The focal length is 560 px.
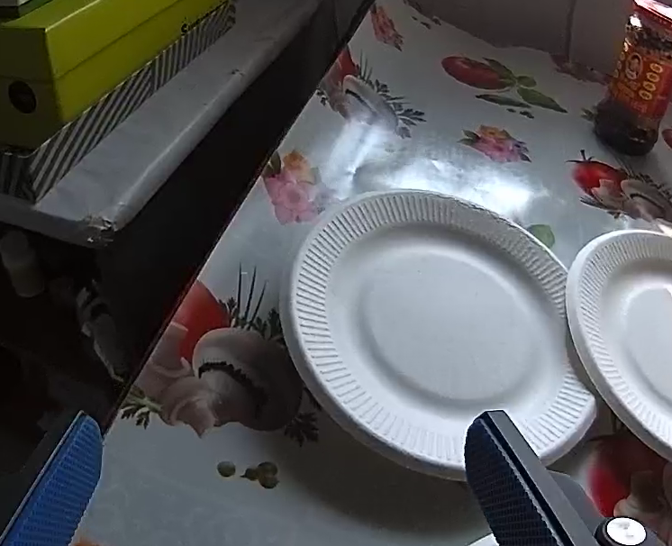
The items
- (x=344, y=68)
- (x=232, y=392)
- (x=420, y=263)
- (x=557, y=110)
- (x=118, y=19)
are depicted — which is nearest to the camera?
(x=232, y=392)

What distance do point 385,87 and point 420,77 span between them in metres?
0.056

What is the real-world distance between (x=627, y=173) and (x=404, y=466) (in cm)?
35.1

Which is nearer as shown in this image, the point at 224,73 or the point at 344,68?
the point at 344,68

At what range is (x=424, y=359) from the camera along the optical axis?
0.266m

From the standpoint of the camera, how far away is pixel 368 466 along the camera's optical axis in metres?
0.232

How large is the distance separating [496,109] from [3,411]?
925 millimetres

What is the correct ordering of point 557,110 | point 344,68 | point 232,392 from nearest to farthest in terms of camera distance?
1. point 232,392
2. point 344,68
3. point 557,110

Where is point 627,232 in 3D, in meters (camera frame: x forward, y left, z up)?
(0.337, -0.198, 0.027)

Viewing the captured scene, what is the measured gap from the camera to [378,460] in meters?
0.234

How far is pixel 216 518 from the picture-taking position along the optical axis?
0.676 feet

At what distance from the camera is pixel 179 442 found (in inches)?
8.86

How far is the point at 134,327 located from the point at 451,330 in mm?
279

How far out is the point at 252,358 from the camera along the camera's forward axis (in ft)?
0.857

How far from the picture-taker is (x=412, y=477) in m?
0.230

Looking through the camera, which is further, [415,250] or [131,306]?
[131,306]

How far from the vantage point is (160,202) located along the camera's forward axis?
1.303 ft

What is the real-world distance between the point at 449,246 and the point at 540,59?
386mm

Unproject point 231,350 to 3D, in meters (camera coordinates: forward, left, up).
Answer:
(0.260, 0.050, -0.037)

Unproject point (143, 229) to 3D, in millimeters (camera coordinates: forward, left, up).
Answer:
(390, 141, 32)

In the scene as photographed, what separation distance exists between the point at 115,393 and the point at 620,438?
1.576ft

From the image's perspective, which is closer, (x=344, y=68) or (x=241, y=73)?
(x=344, y=68)

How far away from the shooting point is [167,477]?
0.213 metres
